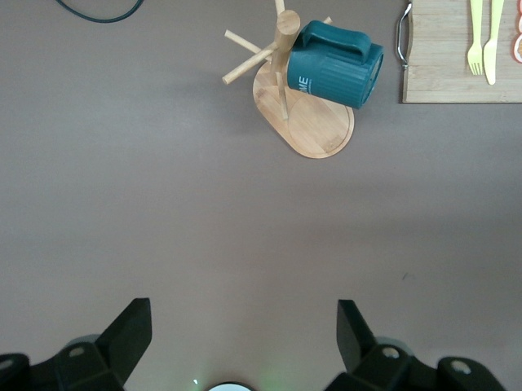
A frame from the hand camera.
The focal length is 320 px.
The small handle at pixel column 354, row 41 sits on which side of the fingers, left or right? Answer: Right, judging by the image.
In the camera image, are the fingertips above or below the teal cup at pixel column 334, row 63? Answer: In the camera image, the fingertips are below the teal cup at pixel column 334, row 63.
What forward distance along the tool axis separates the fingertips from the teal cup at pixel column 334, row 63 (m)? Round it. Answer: About 0.21 m, forward only.
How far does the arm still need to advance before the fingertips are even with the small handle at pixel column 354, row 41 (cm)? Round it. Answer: Something like 19 cm.
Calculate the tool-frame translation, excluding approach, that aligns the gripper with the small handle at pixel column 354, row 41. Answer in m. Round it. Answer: It's 0.11 m to the right and 0.21 m up.
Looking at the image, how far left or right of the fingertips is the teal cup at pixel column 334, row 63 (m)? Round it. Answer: Just about 0.09 m to the right.
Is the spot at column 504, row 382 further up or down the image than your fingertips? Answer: In the image, the spot at column 504, row 382 appears further down.
